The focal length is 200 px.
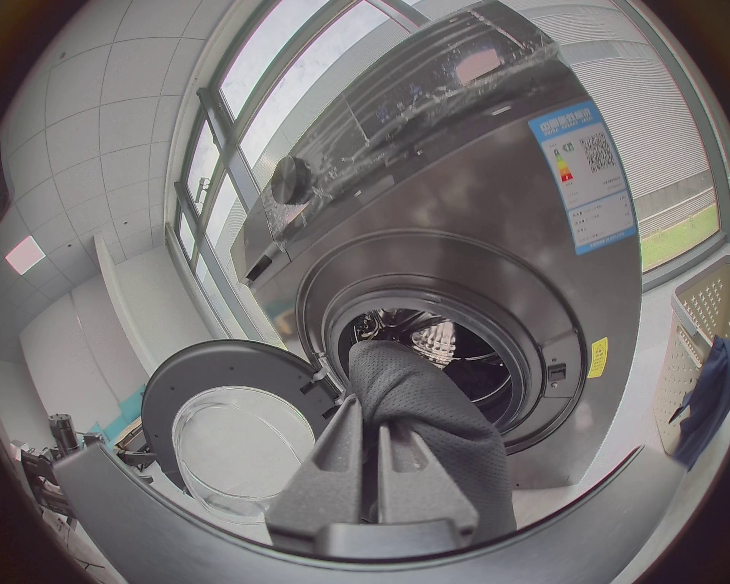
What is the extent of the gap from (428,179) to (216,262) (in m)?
3.018

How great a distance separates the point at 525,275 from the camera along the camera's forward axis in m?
0.144

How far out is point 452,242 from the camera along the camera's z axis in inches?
6.55

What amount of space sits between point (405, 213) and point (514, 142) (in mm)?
110

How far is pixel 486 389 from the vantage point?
1.157 feet

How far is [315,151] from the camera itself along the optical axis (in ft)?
0.601

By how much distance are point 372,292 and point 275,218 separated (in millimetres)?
170

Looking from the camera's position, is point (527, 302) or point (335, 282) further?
point (335, 282)

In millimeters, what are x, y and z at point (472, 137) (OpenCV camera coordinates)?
(81, -118, 115)

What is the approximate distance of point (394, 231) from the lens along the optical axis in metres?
0.188

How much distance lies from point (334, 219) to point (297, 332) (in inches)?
9.98

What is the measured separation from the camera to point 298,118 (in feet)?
3.064

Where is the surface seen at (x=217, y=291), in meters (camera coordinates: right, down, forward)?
(-2.241, 0.008, 2.543)

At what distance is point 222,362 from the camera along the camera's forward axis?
0.962ft

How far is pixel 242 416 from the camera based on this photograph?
282 mm

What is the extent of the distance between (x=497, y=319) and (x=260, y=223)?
1.134 ft

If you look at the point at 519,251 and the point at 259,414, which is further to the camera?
the point at 259,414

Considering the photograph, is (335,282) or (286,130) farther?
(286,130)

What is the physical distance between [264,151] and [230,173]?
34.1 cm

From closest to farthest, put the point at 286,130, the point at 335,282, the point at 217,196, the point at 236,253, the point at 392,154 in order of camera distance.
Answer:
the point at 392,154
the point at 335,282
the point at 236,253
the point at 286,130
the point at 217,196

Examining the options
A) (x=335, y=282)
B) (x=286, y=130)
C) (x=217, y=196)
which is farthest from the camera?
(x=217, y=196)

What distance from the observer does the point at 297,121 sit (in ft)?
3.108

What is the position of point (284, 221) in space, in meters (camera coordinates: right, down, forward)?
(-0.108, -0.093, 0.243)
